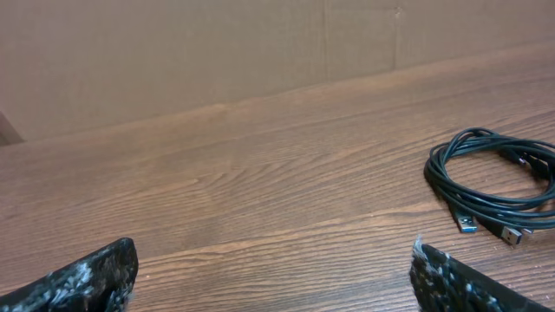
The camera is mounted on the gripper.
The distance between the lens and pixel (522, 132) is 36.0 centimeters.
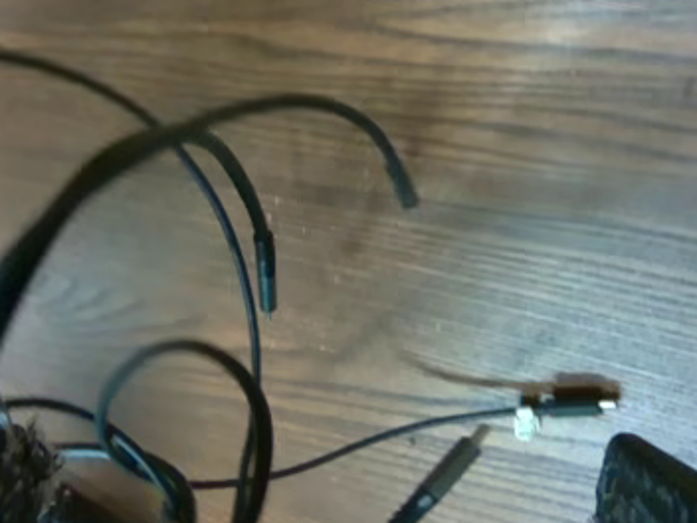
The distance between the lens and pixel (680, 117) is 21.6 centimeters.
